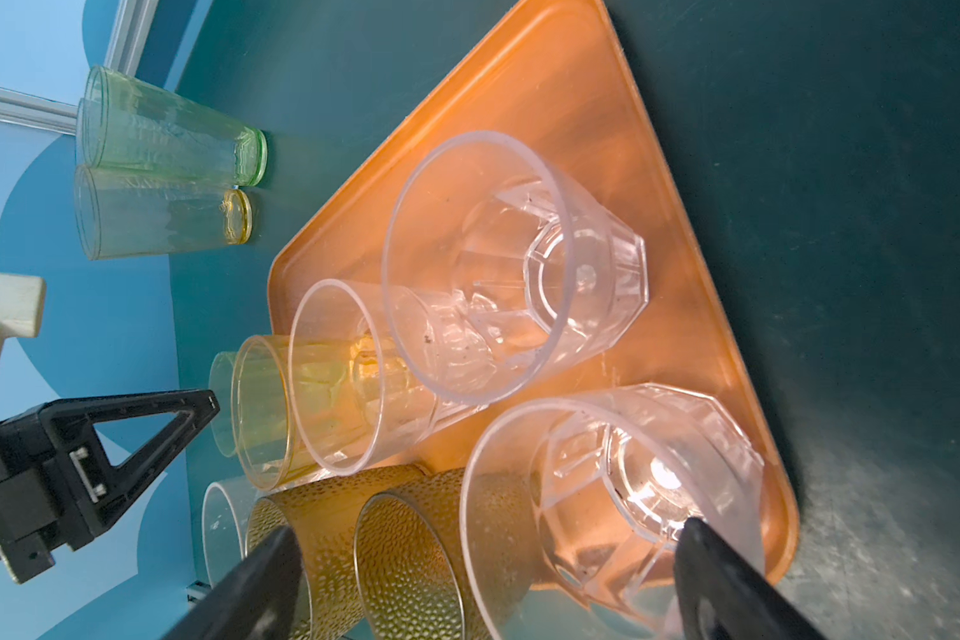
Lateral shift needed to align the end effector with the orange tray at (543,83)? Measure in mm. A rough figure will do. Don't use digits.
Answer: thirty-nine millimetres to the right
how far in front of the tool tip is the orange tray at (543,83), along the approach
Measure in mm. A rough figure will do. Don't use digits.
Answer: one hundred ninety-two millimetres
